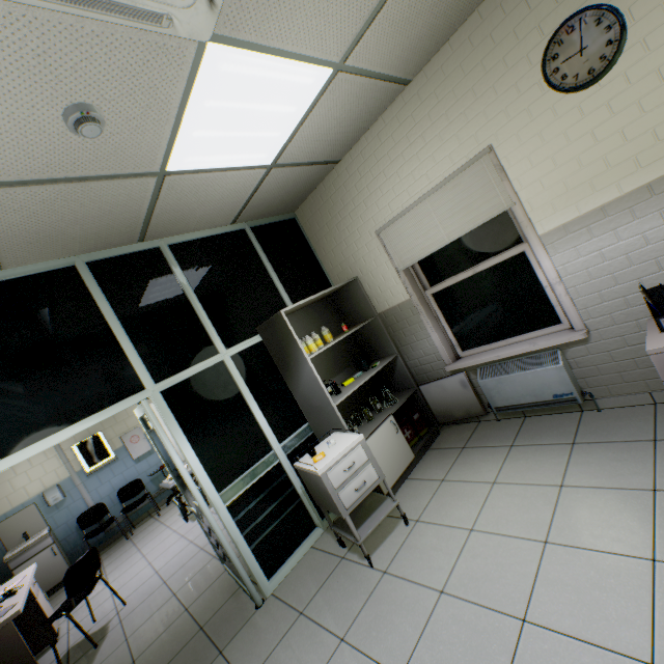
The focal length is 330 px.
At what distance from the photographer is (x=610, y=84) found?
215 cm

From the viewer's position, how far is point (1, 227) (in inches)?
80.3

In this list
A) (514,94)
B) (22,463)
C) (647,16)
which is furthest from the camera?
(22,463)

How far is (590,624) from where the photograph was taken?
154 centimetres

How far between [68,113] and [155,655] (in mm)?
4078

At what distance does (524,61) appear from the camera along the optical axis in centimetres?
238

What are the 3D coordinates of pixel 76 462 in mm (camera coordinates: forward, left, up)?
(6762, 5209, -2652)

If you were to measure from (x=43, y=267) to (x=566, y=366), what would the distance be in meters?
4.40

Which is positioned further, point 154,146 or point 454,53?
point 454,53

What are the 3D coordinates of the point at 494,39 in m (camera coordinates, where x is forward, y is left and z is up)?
(2.44, -1.19, 2.14)

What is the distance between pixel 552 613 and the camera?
1.66 meters

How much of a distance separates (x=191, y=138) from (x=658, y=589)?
3.50m

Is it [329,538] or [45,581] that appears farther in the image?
[45,581]

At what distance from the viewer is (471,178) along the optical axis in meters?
2.83

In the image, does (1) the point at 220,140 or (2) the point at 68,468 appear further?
(2) the point at 68,468

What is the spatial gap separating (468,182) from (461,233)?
43 cm

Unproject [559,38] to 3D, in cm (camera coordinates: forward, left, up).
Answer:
(218, -150, 193)

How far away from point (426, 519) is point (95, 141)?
344 cm

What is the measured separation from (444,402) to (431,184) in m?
2.34

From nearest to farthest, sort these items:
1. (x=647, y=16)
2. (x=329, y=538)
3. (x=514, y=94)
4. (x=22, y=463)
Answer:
(x=647, y=16) → (x=514, y=94) → (x=329, y=538) → (x=22, y=463)

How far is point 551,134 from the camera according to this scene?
2.43m

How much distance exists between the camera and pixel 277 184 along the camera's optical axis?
3.38 m

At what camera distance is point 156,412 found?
734 centimetres
